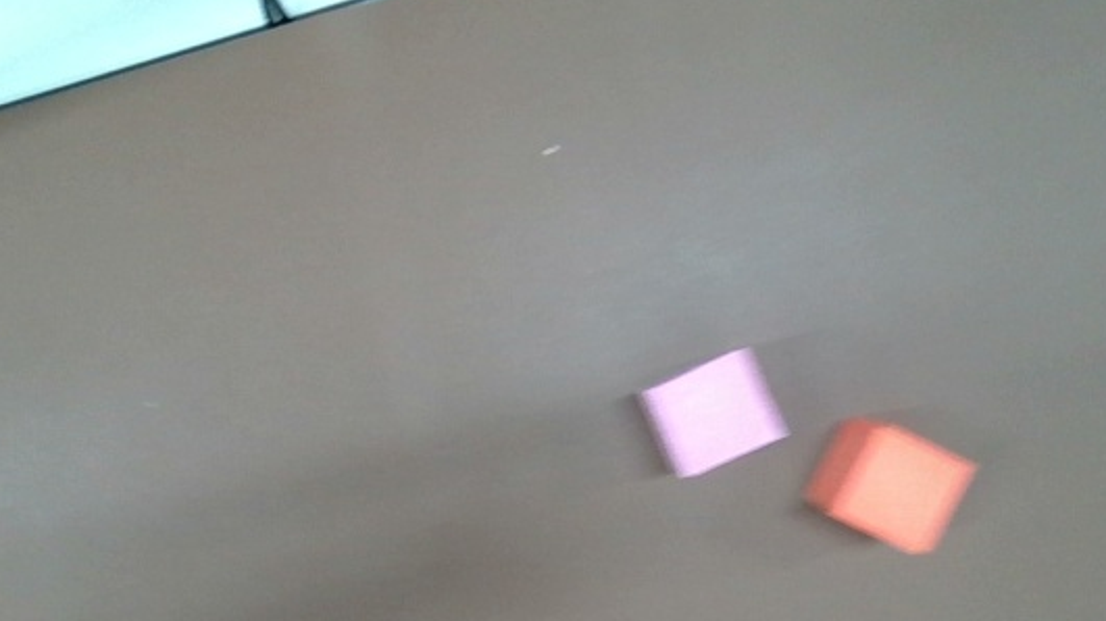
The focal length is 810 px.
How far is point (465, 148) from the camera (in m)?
0.558
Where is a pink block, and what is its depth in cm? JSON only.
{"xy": [715, 413], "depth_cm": 49.8}
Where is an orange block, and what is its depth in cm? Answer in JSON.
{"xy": [886, 482], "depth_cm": 49.1}
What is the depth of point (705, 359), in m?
0.553
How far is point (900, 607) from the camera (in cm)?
55.2
